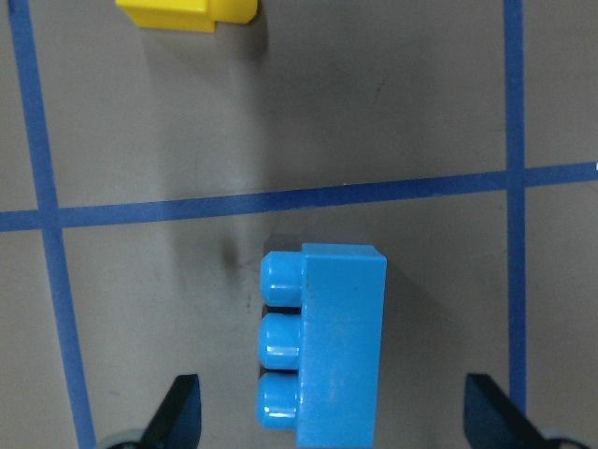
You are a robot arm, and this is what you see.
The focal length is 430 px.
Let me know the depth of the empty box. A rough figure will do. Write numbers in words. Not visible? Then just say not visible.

not visible

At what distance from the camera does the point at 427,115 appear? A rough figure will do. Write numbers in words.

Two hundred sixteen millimetres.

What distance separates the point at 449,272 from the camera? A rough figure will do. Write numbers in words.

Two hundred twenty-nine millimetres.

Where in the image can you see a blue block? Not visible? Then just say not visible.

322,347

